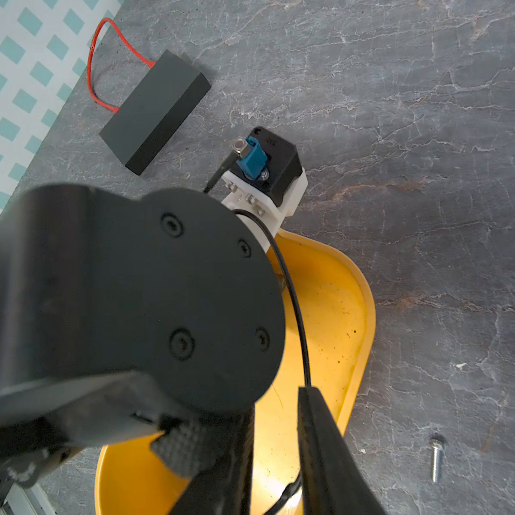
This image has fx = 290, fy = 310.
Please say distance from gripper finger tip until the black box at (174, 84).
approximately 431 millimeters
Should you shift left or right to be lined up with the screw at (437, 444)?
right
by how far is the screw at (437, 444) above or below the gripper axis in the wrist cam image
down: 118 millimeters
